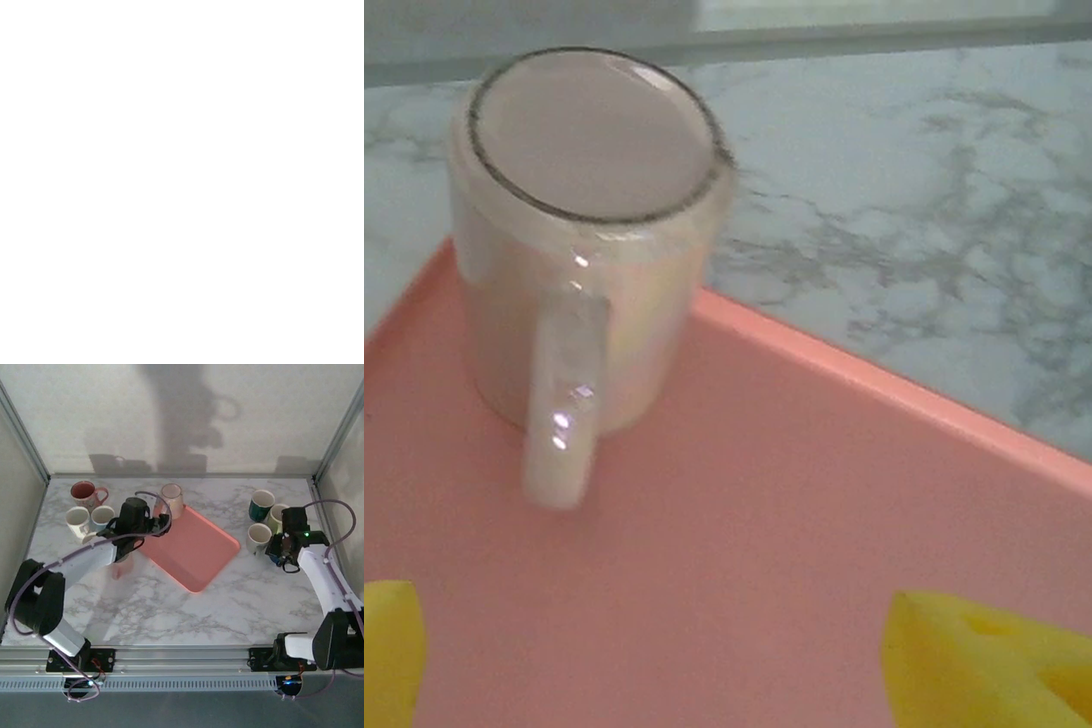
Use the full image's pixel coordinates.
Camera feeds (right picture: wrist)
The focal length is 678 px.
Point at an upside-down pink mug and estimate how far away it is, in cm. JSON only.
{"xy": [591, 227], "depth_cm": 17.5}
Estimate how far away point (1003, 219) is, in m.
0.39
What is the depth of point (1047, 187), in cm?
40.7
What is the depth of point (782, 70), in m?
0.41
